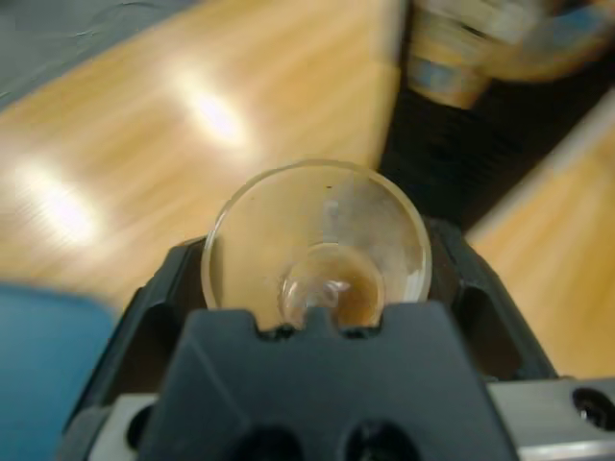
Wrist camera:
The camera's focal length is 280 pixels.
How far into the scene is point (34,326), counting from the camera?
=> Maybe 20.5 centimetres.
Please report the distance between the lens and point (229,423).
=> Roughly 4.2 centimetres from the viewpoint.
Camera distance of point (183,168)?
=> Somewhere near 25.8 centimetres.
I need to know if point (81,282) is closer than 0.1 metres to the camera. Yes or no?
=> no
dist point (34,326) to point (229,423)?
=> Roughly 25.5 centimetres in a straight line.
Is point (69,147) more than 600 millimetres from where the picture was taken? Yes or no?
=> no
